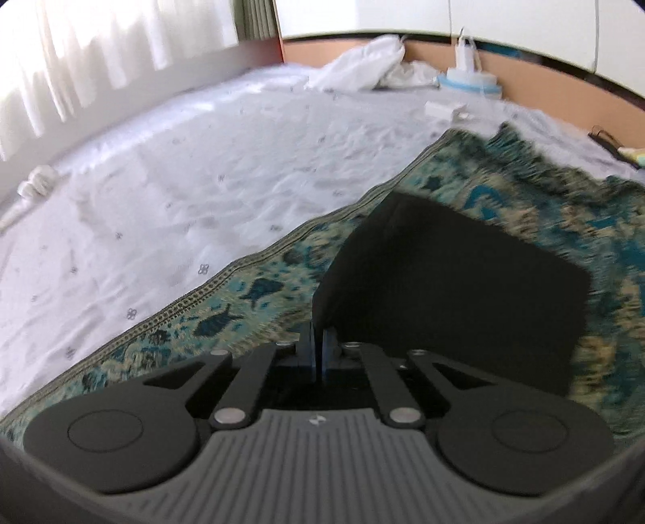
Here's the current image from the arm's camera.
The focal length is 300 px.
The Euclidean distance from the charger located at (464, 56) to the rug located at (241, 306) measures 72.4 centimeters.
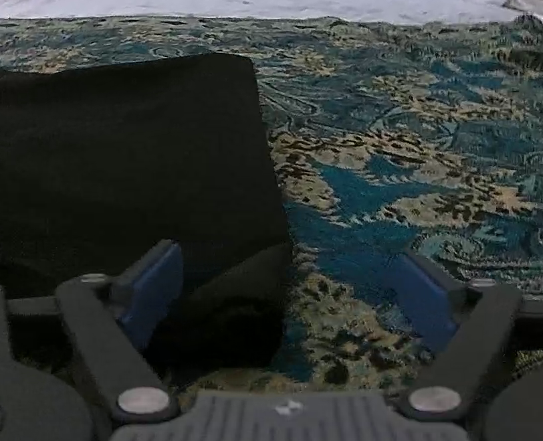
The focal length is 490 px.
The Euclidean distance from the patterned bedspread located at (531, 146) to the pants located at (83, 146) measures 25.3 centimeters.
